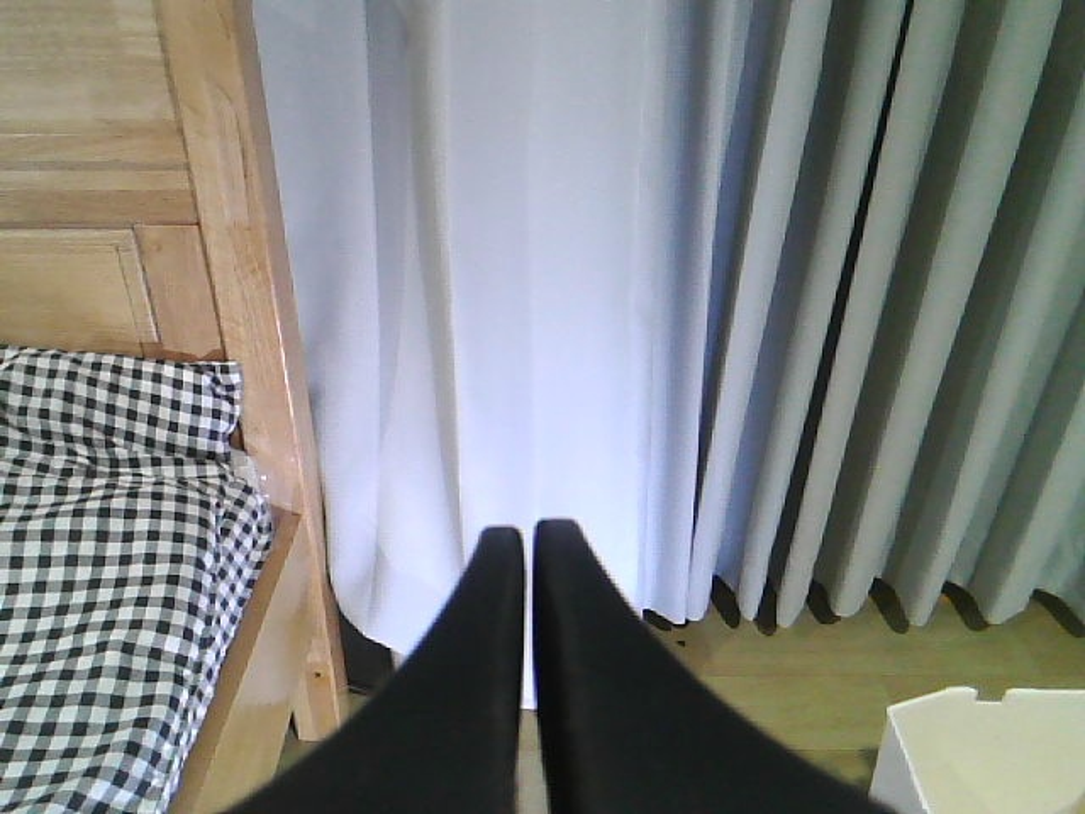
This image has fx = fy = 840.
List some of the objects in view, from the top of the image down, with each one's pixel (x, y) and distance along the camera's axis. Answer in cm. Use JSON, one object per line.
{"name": "wooden bed frame", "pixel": [139, 204], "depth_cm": 80.2}
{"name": "white sheer curtain", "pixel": [751, 295], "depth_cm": 105.6}
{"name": "black white checkered bedding", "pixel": [133, 548], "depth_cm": 70.8}
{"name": "white bin", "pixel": [946, 752], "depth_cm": 70.3}

